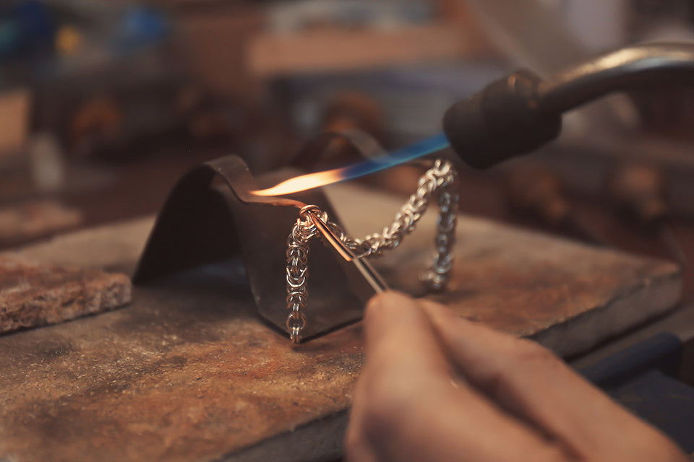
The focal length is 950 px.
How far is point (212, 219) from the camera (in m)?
0.275
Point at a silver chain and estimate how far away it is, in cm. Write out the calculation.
Location: (377, 241)
Edges: (288, 281), (457, 202)
Span in the image = sqrt((457 - 288)^2 + (281 - 202)^2) = 187 px
True span: about 5.0 cm
Depth = focal length * true span / span in the image = 950 * 5.0 / 187 = 25.4 cm
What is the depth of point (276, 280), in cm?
25.4
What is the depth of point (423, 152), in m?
0.256
